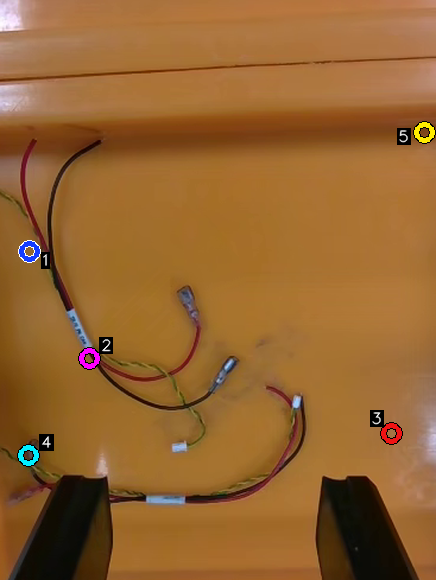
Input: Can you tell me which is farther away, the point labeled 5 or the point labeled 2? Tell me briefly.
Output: The point labeled 2 is the more distant one.
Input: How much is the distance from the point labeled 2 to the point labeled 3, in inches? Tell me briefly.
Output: ~6.8 in
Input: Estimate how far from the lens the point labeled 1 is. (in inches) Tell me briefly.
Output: Estimated at 9.5 in.
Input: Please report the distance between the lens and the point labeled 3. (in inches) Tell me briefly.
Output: Maybe 10.6 in.
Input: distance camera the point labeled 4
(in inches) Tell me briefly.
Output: 10.9 in or so.
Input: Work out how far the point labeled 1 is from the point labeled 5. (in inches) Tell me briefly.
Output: Just about 8.1 in.
